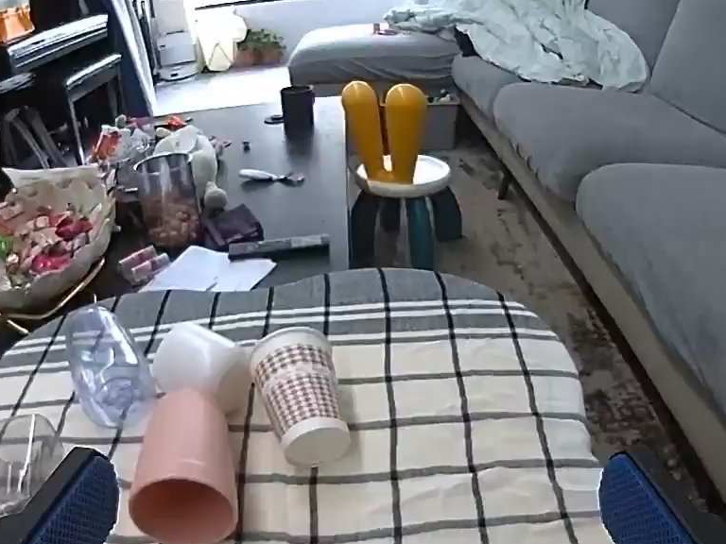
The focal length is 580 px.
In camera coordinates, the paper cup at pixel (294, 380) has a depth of 41.3 cm.
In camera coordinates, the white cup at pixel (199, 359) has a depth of 44.1 cm.
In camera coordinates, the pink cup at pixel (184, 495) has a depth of 37.1 cm.
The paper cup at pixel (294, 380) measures 5.4 cm across.
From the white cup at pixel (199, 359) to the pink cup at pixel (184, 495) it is 11.2 cm.
